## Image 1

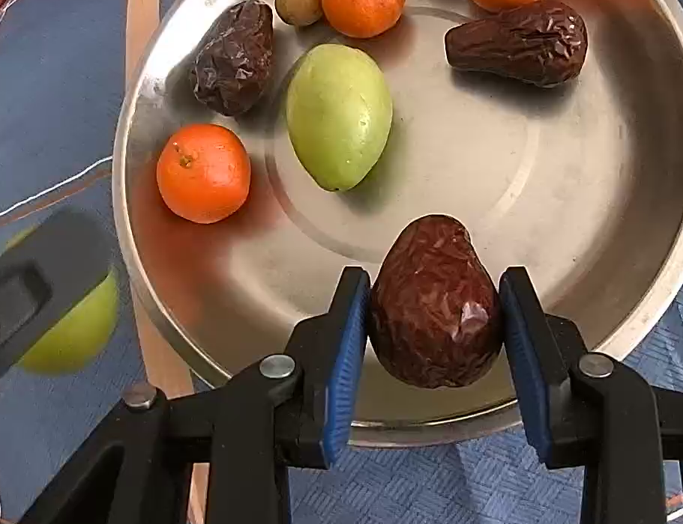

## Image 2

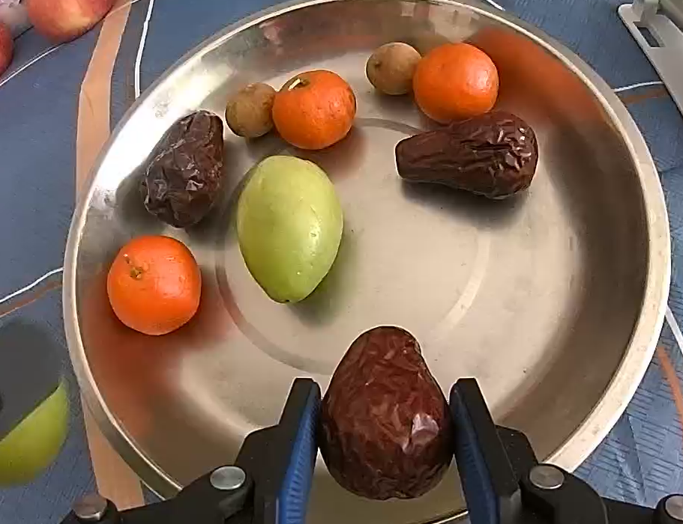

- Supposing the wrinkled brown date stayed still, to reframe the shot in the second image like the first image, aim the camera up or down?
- down
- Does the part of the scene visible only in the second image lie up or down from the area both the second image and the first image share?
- up
